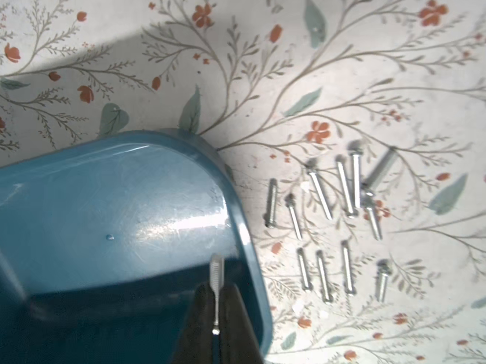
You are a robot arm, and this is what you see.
What is the distance that the fingertips are from the screw at [382, 265]?
Around 17.0 cm, I'd say.
